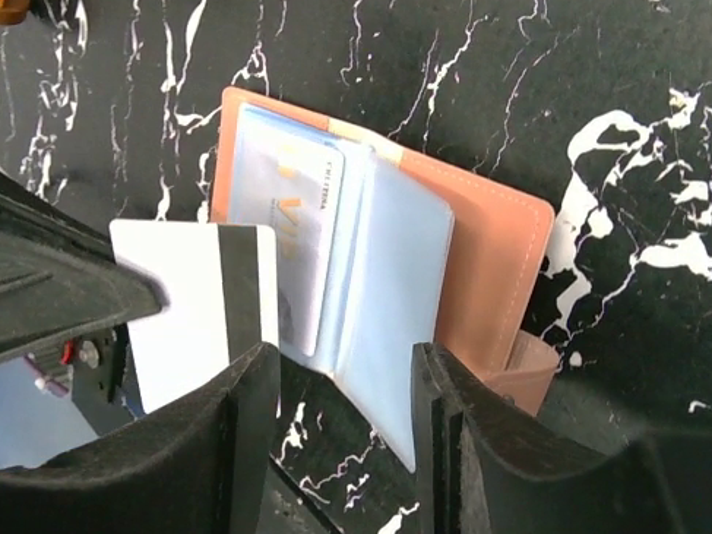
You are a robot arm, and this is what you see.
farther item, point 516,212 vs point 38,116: point 38,116
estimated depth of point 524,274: 164 millimeters
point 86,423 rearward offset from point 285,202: 209 millimeters
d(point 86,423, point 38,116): 224 millimeters
